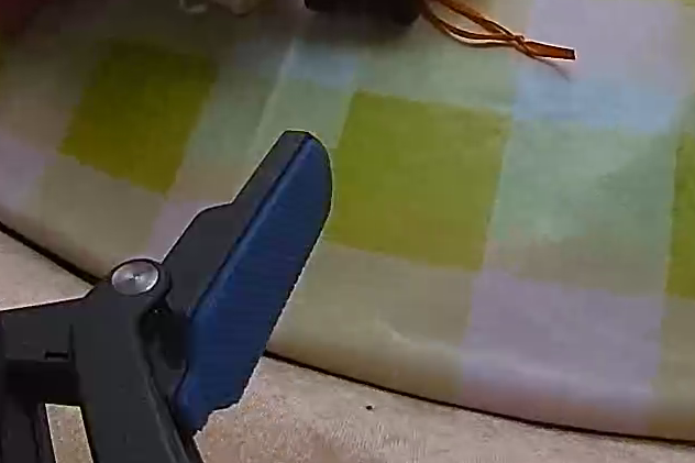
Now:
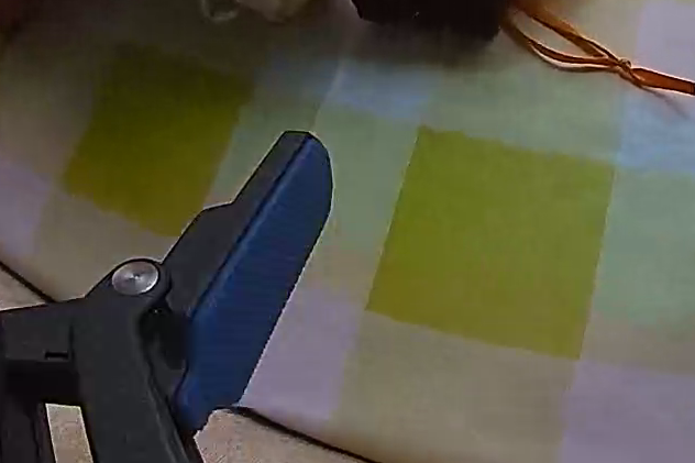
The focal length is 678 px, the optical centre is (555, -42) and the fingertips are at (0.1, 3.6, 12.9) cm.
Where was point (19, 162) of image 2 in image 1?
[20, 139]
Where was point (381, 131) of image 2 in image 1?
[323, 97]
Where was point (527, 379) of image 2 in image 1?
[436, 291]
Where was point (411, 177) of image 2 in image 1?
[347, 132]
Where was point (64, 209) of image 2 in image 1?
[59, 173]
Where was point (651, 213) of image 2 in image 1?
[541, 156]
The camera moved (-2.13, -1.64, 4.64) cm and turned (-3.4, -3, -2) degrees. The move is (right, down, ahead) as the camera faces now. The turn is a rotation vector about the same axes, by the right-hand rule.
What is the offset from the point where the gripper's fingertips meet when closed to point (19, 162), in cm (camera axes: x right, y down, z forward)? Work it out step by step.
In image 1: (20, 139)
Lens distortion: too large to triangulate
Estimated depth ≈ 16.8 cm
Right of the camera ≈ -18.2 cm
Down from the camera ≈ 6.9 cm
From the fingertips = (right, down, depth) − fingertips = (-18.2, 6.9, 16.8) − (0.1, 3.6, 12.9) = (-18.3, 3.3, 3.9) cm
Would closing now pinch that exact spot? no
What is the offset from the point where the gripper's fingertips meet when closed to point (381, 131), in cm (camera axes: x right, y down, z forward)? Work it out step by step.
In image 1: (323, 97)
Lens distortion: large, but it has little effect on this depth
Corrected for the turn = (323, 97) rotated by (3.4, 3, 2) degrees = (360, 46)
Parallax in y = 46 − 131 = -85 px
Pixels from centre = 46 − (-42) = 88 px
Depth = (focal length × move down − pixels from centre × move ahead) ÷ parallax = (678 × (-1.64) − 88 × 4.64) ÷ (-85) = (-1111.92 − 408.32) ÷ (-85) = -1520.24 ÷ (-85) = 17.9 cm
Right of the camera ≈ -4.8 cm
Down from the camera ≈ 4.8 cm
From the fingertips = (right, down, depth) − fingertips = (-4.8, 4.8, 17.9) − (0.1, 3.6, 12.9) = (-4.9, 1.2, 5.0) cm
Would closing now pinch that exact spot? no
